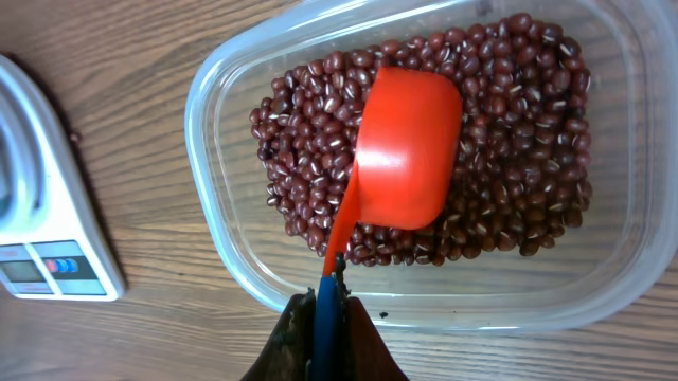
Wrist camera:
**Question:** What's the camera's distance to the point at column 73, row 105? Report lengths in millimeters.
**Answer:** Estimated at 261 mm.

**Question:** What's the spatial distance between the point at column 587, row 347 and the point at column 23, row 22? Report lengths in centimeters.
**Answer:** Estimated: 42.7 cm.

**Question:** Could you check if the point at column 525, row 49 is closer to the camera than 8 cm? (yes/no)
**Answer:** No

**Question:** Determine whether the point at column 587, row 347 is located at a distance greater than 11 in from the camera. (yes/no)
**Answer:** No

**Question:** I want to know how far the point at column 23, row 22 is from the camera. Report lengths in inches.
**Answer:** About 10.1 in from the camera.

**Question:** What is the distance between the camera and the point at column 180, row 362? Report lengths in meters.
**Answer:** 0.303 m, roughly.

